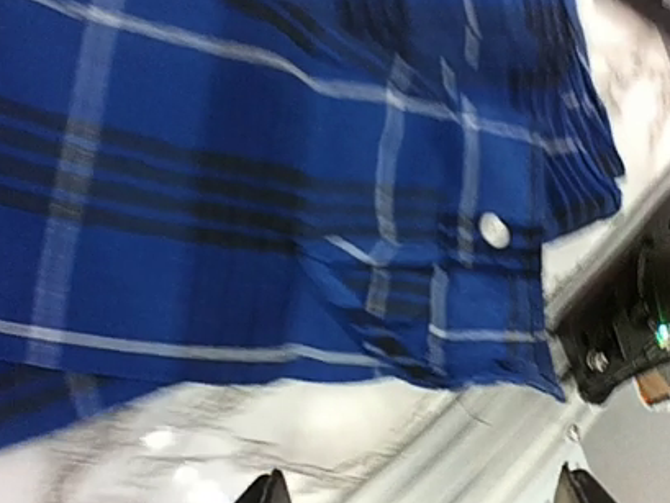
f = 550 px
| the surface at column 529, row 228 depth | 252 mm |
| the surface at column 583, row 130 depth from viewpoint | 297 mm |
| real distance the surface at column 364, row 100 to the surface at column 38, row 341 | 152 mm |
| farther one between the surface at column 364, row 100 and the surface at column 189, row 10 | The surface at column 364, row 100 |
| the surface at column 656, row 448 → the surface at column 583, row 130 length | 253 mm |
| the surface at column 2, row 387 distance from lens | 152 mm |
